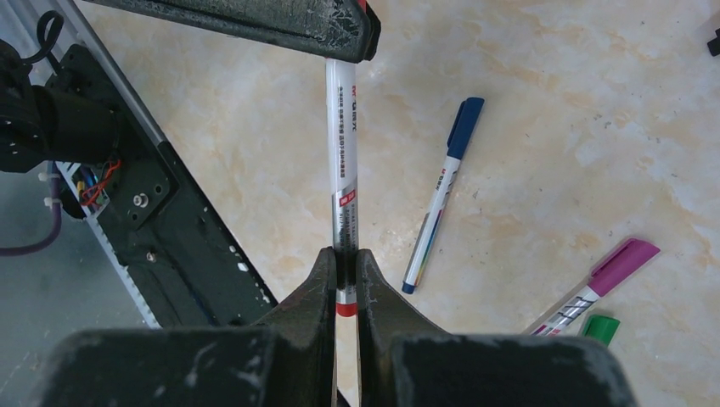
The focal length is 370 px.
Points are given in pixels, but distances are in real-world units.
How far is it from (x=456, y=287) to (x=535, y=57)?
16.2cm

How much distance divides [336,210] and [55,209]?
40.6cm

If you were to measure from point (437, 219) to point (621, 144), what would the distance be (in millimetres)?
119

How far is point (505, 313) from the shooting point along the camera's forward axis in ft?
0.805

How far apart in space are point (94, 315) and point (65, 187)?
142mm

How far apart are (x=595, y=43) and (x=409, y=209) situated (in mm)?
156

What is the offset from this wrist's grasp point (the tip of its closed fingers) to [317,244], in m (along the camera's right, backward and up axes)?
(-0.030, -0.144, -0.010)

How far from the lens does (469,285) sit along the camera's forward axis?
0.832 feet

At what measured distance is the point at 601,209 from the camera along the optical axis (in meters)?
0.225

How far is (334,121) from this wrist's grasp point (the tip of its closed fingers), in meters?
0.056

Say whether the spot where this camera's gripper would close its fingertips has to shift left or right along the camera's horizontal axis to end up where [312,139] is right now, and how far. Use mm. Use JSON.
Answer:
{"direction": "left", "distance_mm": 34}

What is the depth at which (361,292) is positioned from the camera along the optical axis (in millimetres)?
96

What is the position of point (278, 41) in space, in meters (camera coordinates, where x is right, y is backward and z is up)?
(-0.024, -0.106, 0.048)

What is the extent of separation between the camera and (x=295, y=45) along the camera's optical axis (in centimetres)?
10.6

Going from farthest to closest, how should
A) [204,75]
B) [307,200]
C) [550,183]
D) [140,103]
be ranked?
[140,103] → [204,75] → [307,200] → [550,183]

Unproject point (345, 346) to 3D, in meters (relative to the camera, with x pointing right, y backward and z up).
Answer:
(-0.004, -0.098, -0.038)

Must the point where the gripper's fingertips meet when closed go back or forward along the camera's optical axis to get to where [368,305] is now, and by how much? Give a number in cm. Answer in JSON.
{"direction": "back", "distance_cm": 6.4}

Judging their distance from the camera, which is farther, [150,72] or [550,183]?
[150,72]

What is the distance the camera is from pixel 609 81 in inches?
8.72

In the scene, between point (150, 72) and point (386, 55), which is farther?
point (150, 72)

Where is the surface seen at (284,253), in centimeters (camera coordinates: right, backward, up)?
(-6.2, -30.3, -3.9)

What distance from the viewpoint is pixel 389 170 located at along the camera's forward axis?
271 mm

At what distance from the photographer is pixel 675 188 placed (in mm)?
212

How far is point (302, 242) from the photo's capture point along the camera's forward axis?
29.7 cm

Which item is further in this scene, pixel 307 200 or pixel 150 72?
pixel 150 72

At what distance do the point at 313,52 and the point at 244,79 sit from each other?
23.1 centimetres

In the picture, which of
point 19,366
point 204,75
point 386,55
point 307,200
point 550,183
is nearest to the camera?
point 550,183
